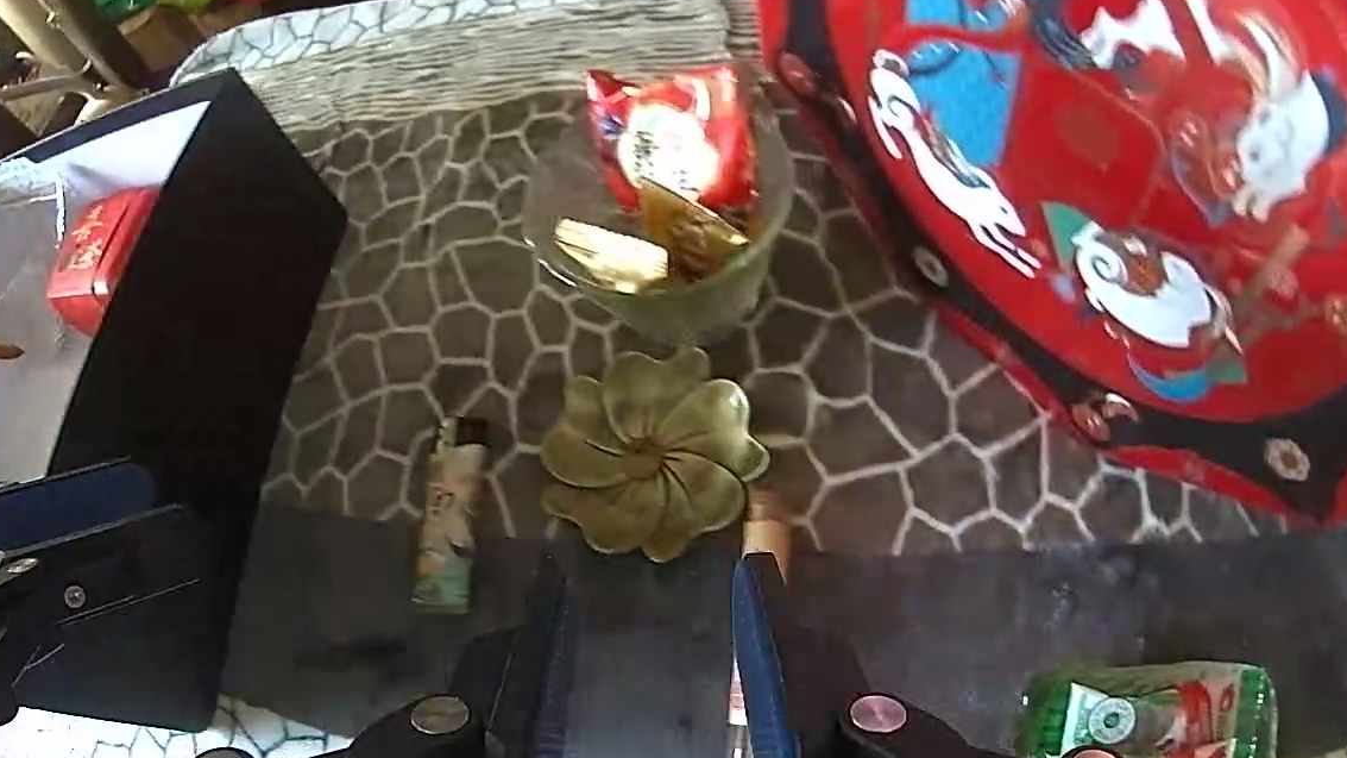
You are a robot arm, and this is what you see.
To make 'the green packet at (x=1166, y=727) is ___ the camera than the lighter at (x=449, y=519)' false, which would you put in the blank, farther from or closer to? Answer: farther from
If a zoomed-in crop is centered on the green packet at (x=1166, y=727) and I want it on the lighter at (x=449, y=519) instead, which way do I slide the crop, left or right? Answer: left
